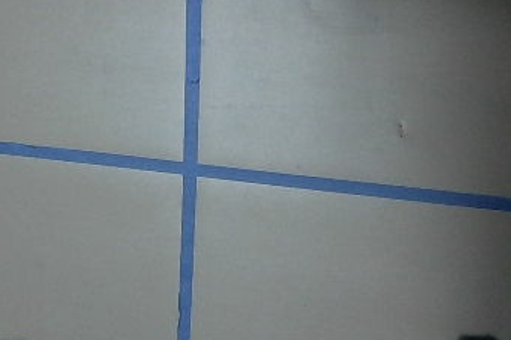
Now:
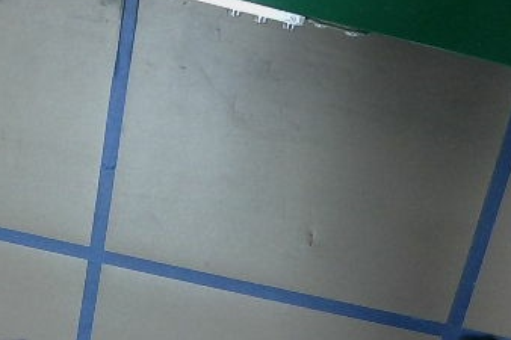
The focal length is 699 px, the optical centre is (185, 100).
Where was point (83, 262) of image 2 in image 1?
[179, 177]
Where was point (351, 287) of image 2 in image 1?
[447, 174]
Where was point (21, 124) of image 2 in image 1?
[105, 49]
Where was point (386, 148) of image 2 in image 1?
[469, 28]
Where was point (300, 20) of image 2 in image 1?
out of view
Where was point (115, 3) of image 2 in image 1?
out of view
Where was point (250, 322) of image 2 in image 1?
[347, 220]
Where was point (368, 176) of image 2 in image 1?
[453, 58]
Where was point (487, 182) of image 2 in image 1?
out of view
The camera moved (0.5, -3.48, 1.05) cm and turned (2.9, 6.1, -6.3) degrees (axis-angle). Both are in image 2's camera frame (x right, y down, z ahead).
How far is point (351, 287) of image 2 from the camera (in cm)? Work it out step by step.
In image 1: (447, 174)
Lens distortion: small
Corrected for the turn = (447, 174) rotated by (-2.9, -6.1, 6.3) degrees = (356, 231)
Parallax in y = 231 - 287 = -56 px
Pixels from centre = 231 - 100 = 131 px
Depth = (focal length * move down - pixels from centre * move ahead) / parallax = (699 * (-3.48) - 131 * 1.05) / (-56) = (-2432.52 - 137.55) / (-56) = -2570.07 / (-56) = 45.9 cm
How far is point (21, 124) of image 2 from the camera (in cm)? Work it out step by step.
In image 1: (105, 49)
Lens distortion: small
Corrected for the turn = (105, 49) rotated by (-2.9, -6.1, 6.3) degrees = (33, 71)
Parallax in y = 71 - 124 = -53 px
Pixels from centre = 71 - 100 = -29 px
Depth = (focal length * move down - pixels from centre * move ahead) / parallax = (699 * (-3.48) - (-29) * 1.05) / (-53) = (-2432.52 - (-30.45)) / (-53) = -2402.07 / (-53) = 45.3 cm
